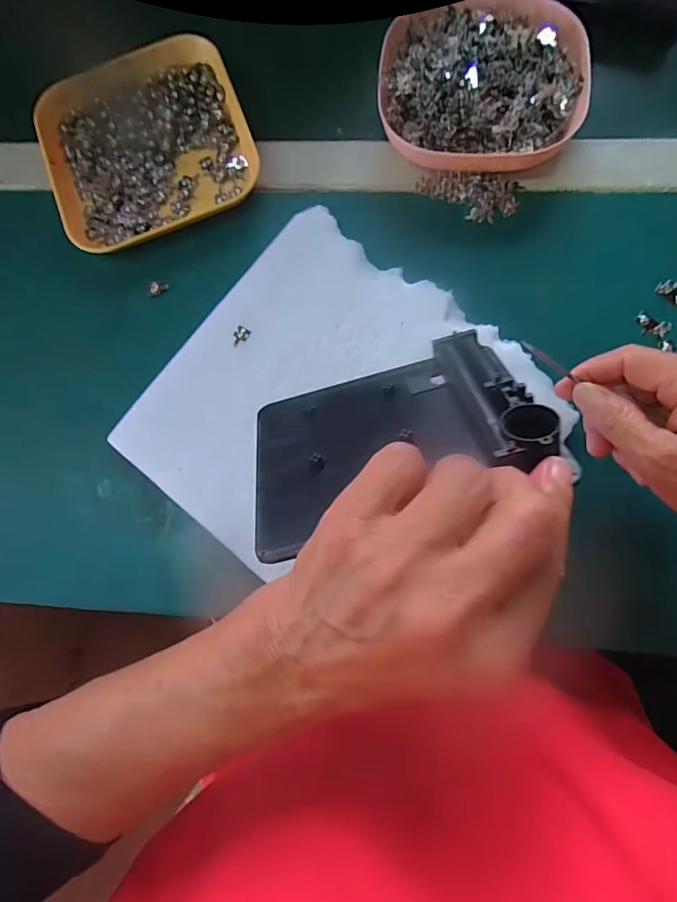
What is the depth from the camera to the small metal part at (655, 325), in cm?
31.5
